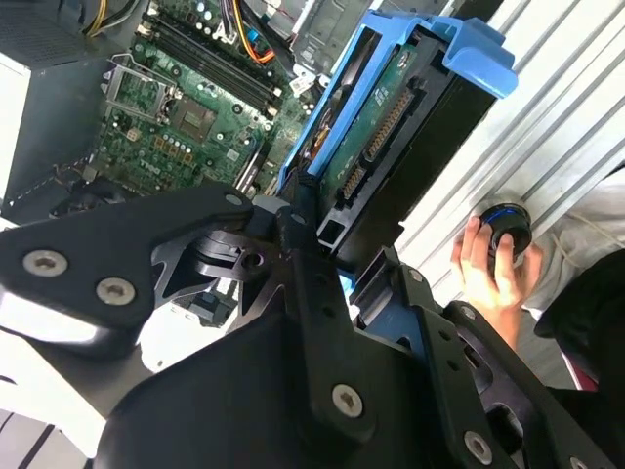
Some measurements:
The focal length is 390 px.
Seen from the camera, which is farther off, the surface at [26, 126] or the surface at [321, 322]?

surface at [26, 126]

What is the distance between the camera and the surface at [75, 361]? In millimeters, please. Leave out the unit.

63

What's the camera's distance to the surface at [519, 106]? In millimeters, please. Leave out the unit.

430

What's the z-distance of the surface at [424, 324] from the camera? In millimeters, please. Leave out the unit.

95

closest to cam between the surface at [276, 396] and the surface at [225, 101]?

surface at [276, 396]

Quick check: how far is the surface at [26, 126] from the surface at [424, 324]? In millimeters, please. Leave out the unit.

364

